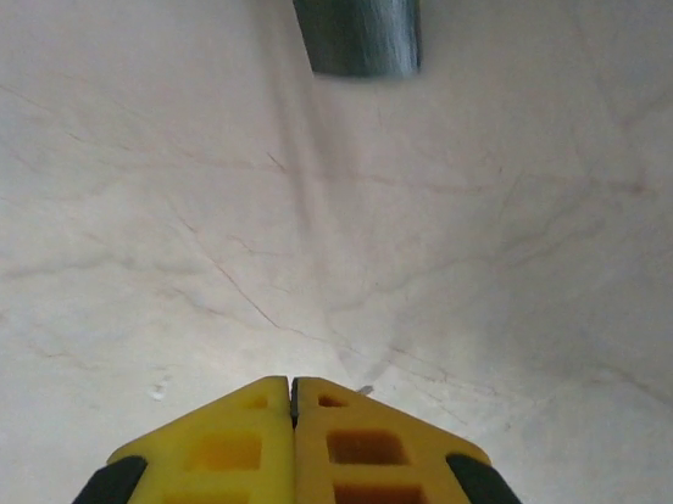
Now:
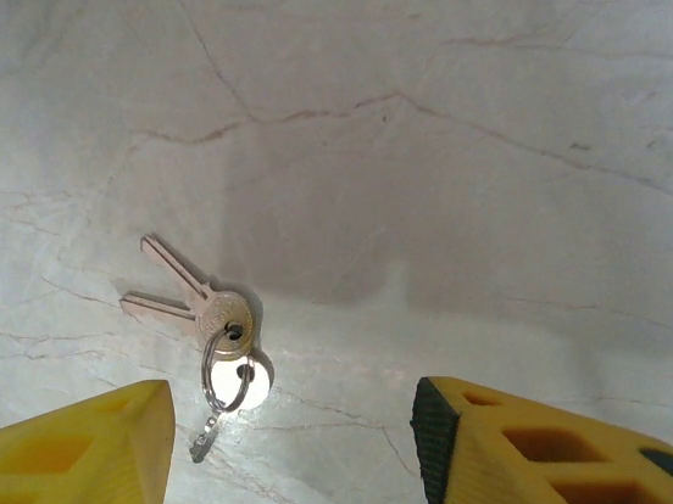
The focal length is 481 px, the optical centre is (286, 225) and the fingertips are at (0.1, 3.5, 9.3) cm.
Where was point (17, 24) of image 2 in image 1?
[509, 220]
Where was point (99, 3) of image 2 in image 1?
[616, 232]
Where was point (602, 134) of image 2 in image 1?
out of view
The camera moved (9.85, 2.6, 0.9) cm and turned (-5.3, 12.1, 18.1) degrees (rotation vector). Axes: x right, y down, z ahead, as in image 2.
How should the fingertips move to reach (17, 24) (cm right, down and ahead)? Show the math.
Same point in image 1: (509, 220)
Lens distortion: small
Without the rotation = (509, 220) rotated by (5.3, -12.1, -18.1) degrees = (380, 128)
Shift in x = 380 - 17 = 363 px
Pixels from centre = 380 - 286 = 94 px
Depth = (focal length * move right - pixels from centre * move ahead) / shift = (481 * 9.85 - 94 * 0.9) / 363 = (4737.85 - 84.6) / 363 = 4653.25 / 363 = 12.8 cm
Right of the camera ~ -7.3 cm
Down from the camera ~ -5.4 cm
Offset = (right, down, depth) - fingertips = (-7.3, -5.4, 12.8) - (0.1, 3.5, 9.3) = (-7.4, -8.9, 3.5) cm
Between the fingers? no
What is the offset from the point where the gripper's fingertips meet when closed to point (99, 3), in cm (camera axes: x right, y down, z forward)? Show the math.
Same point in image 1: (616, 232)
Lens distortion: small
Without the rotation = (616, 232) rotated by (5.3, -12.1, -18.1) degrees = (469, 111)
Shift in x = 469 - 99 = 370 px
Pixels from centre = 469 - 286 = 183 px
Depth = (focal length * move right - pixels from centre * move ahead) / shift = (481 * 9.85 - 183 * 0.9) / 370 = (4737.85 - 164.7) / 370 = 4573.15 / 370 = 12.4 cm
Right of the camera = (x - centre x) * depth / focal length = (99 - 286) * 12.4 / 481 = -4.8 cm
Down from the camera = (y - centre y) * depth / focal length = (3 - 225) * 12.4 / 481 = -5.7 cm
Offset = (right, down, depth) - fingertips = (-4.8, -5.7, 12.4) - (0.1, 3.5, 9.3) = (-4.9, -9.2, 3.1) cm
Between the fingers? no
